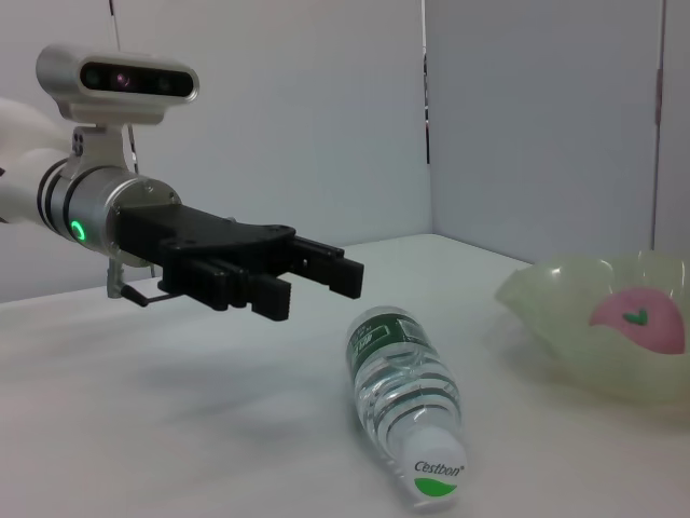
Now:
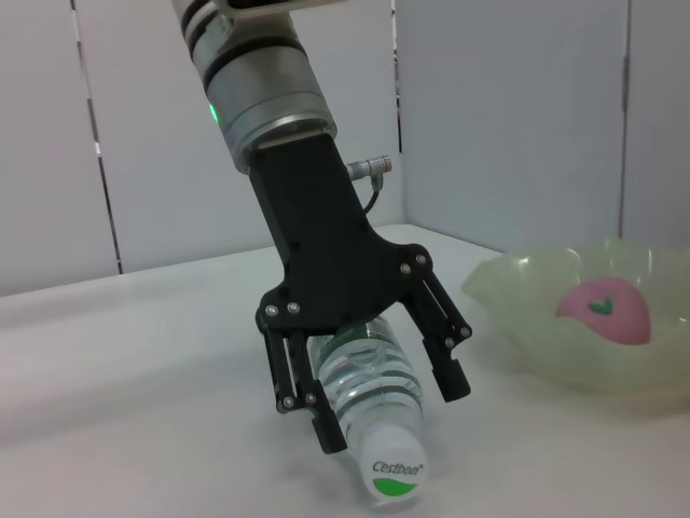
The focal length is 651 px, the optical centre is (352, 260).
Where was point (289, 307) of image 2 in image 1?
moved
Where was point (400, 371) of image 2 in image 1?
[438, 374]
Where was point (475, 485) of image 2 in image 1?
[513, 488]
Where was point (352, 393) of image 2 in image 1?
[391, 395]
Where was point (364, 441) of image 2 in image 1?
[405, 442]
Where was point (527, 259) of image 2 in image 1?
[559, 269]
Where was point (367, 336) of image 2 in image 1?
[403, 339]
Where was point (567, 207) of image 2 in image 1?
[598, 219]
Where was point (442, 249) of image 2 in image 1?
[469, 259]
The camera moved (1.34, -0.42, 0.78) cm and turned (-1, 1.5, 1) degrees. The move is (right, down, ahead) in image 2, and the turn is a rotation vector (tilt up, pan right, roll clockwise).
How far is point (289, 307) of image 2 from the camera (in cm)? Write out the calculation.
Match in image 1: it moved, so can't triangulate
Estimated depth ≈ 30.0 cm
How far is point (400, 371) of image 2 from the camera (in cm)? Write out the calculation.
Match in image 1: (438, 374)
Lens distortion: small
Without the rotation = (438, 374) rotated by (1, -1.5, -1) degrees = (422, 361)
Parallax in x = 422 − 400 = 22 px
Pixels from centre = 422 − 352 = 70 px
Depth = (focal length × move right − pixels from centre × move ahead) / parallax = (651 × 1.34 − 70 × 0.78) / 22 = (872.34 − 54.6) / 22 = 817.74 / 22 = 37.2 cm
